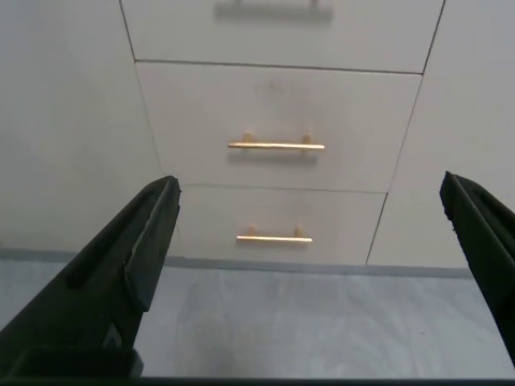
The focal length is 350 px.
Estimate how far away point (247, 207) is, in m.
0.73
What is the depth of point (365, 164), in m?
0.65
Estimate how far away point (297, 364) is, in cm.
71.0
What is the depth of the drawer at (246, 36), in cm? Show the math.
Actual size ≈ 41.8 cm
Endpoints: (130, 36), (431, 36)
Size in pixels = 431 - 130 = 301 px
Depth = focal length · actual size / size in pixels = 350 · 41.8 / 301 = 48.6 cm
